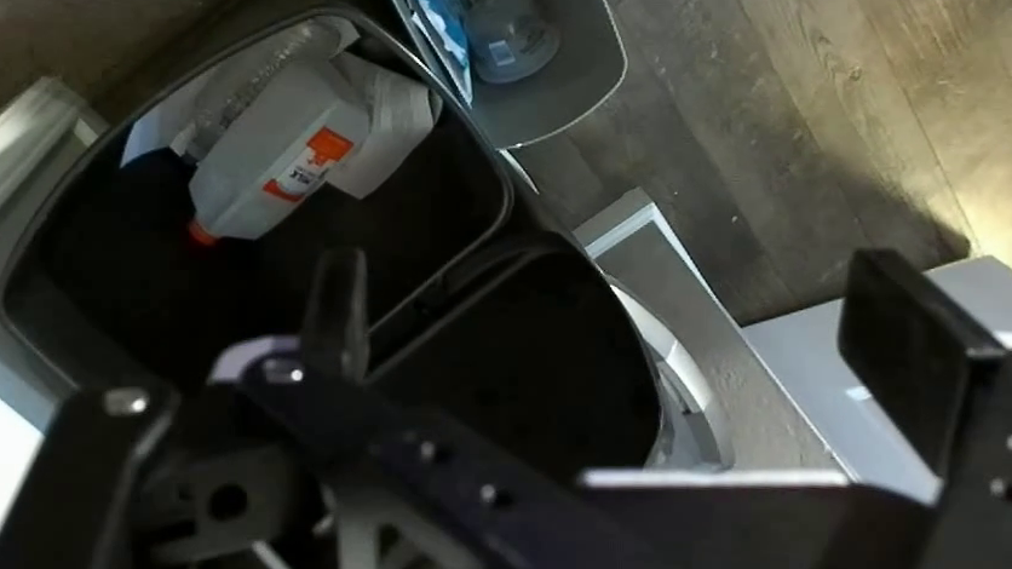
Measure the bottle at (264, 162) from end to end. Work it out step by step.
Real span ≈ 25.9 cm
Opposite edges: (192, 237), (345, 80)
Apparent span = √((345 - 192)² + (237 - 80)²) = 219 px
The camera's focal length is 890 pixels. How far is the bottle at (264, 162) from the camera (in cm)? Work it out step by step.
Depth = focal length × real span / apparent span = 890 × 25.9 / 219 = 105.3 cm
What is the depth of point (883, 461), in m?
1.191
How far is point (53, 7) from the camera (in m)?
1.165
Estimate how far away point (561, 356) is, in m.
0.647
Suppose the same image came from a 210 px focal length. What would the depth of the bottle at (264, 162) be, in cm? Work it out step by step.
Depth = focal length × real span / apparent span = 210 × 25.9 / 219 = 24.8 cm
